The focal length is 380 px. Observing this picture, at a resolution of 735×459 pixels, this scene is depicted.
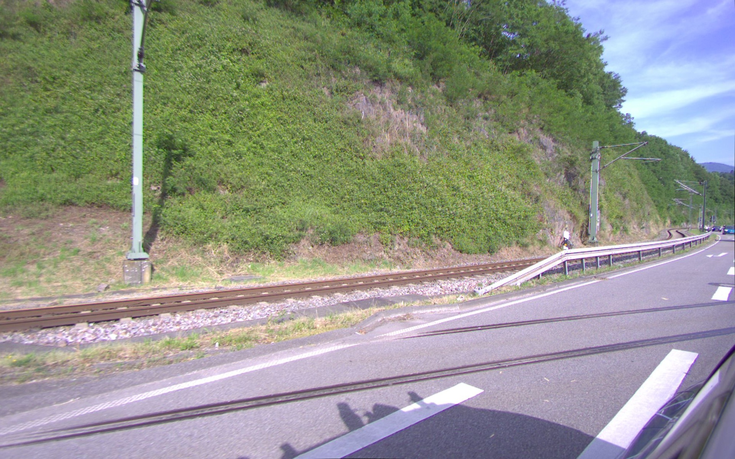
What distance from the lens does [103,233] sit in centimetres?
1125

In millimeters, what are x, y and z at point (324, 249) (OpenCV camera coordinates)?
(-1424, 883, 14042)

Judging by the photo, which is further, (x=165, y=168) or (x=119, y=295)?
(x=165, y=168)

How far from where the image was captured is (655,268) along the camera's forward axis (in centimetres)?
1339

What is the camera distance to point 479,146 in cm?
2638

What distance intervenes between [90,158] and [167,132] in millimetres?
3129

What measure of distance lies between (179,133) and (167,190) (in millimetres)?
2509

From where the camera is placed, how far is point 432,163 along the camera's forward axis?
2207 centimetres

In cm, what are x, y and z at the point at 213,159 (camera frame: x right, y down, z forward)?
(-613, -262, 1565)

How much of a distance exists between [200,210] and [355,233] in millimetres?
5812

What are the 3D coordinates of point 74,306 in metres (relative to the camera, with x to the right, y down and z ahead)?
(-5.70, 1.55, 7.53)

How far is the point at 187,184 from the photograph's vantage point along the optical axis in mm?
13975

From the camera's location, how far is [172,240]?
11855 millimetres

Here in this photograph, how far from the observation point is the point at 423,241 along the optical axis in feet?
56.3

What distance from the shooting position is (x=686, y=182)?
53849mm

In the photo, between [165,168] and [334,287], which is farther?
[165,168]

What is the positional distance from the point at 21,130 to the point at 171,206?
627 cm

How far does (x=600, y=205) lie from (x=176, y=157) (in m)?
29.6

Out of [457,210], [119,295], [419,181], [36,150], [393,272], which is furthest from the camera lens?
[419,181]

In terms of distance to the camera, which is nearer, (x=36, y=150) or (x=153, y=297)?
(x=153, y=297)

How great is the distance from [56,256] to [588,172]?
35.2m

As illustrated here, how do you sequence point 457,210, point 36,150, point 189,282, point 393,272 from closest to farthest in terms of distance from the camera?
point 189,282 → point 393,272 → point 36,150 → point 457,210

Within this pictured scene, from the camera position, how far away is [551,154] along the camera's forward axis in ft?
103
